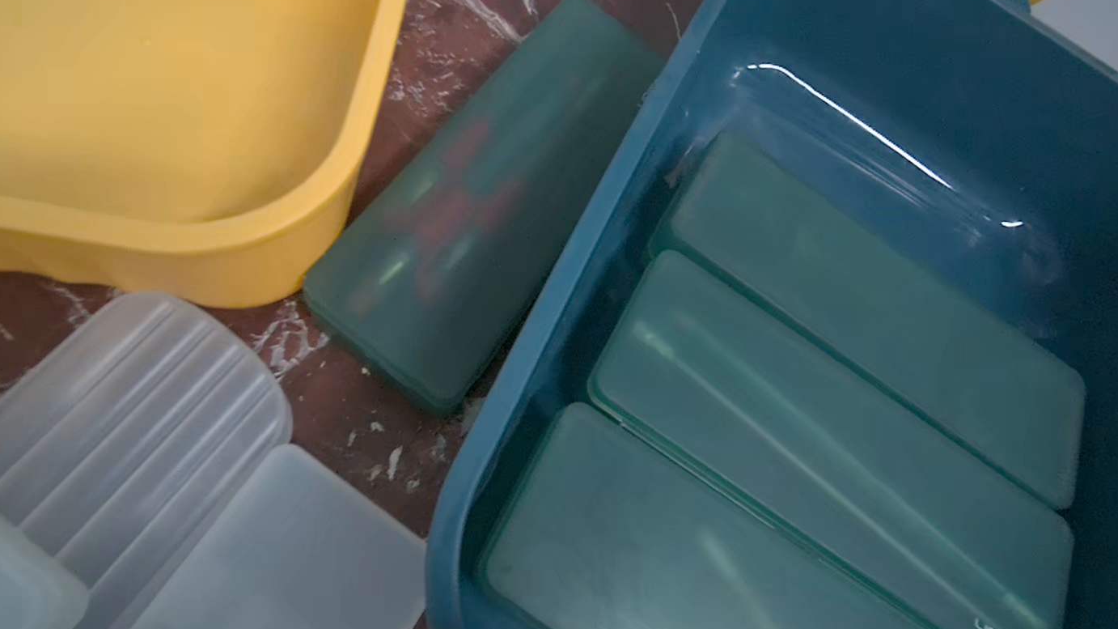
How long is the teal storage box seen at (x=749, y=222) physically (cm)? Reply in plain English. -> Along its longest axis, the teal storage box seen at (x=749, y=222) measures 20.0 cm.
